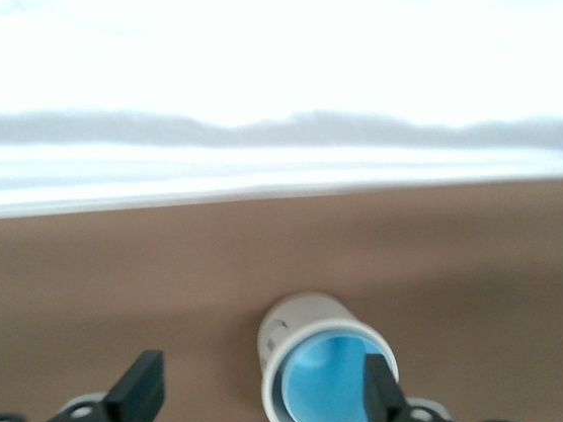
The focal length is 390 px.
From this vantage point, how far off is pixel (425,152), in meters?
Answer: 0.329 m, roughly.
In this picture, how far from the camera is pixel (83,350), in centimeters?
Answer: Roughly 30.8 cm.
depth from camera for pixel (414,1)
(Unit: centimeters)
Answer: 31.8 cm.
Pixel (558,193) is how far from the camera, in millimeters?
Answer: Somewhere near 348 mm.
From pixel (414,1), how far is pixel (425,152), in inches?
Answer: Estimated: 4.7 in.
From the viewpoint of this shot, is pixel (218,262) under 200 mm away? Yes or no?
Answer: No
